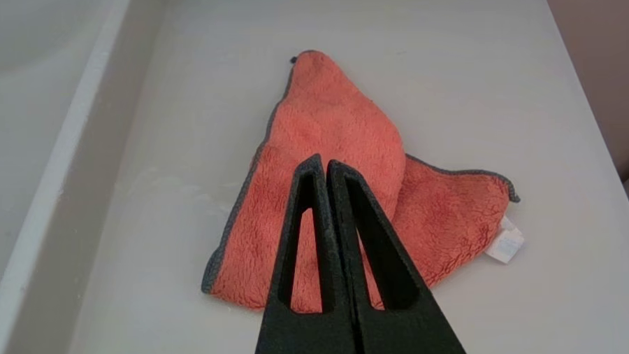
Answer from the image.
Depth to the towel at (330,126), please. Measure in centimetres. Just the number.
29.9
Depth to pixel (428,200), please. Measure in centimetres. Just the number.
29.1
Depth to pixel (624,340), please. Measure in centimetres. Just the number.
27.6
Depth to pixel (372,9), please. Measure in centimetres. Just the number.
40.3
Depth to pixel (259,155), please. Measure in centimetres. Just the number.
27.5
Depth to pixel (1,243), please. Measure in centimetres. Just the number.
32.2
